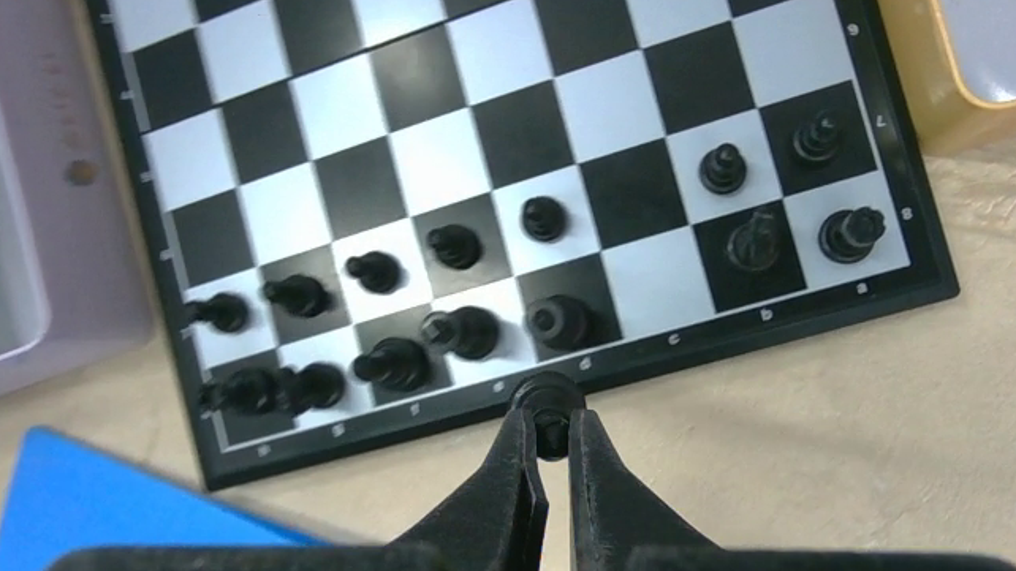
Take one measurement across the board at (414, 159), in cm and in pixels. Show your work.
Real span ~ 27.8 cm
Endpoints: (144, 227), (887, 42)
Span in the image = sqrt((887 - 144)**2 + (227 - 42)**2) = 766 px
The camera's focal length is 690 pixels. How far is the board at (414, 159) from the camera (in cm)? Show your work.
Depth = focal length * real span / span in the image = 690 * 27.8 / 766 = 25.0 cm
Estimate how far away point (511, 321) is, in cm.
24.3
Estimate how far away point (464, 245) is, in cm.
23.9
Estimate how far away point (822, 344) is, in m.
0.243
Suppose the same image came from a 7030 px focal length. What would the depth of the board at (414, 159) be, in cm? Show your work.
Depth = focal length * real span / span in the image = 7030 * 27.8 / 766 = 255.1 cm
